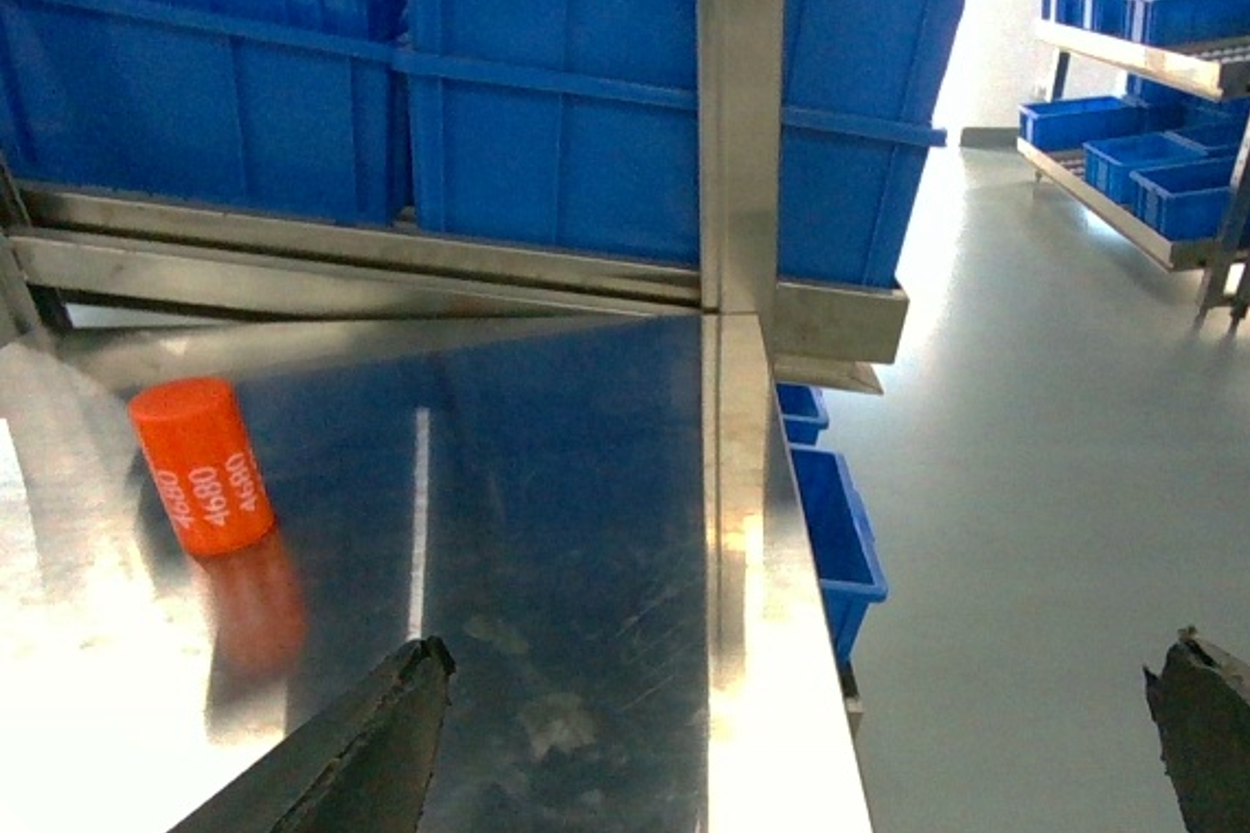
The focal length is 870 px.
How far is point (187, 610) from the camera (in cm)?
42.4
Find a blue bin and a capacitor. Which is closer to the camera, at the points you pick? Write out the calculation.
Blue bin: at (834, 538), depth ≈ 125.3 cm
Capacitor: at (205, 468), depth ≈ 43.9 cm
Depths: 43.9 < 125.3
Closer: capacitor
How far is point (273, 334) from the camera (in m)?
0.727
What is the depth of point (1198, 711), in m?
0.089
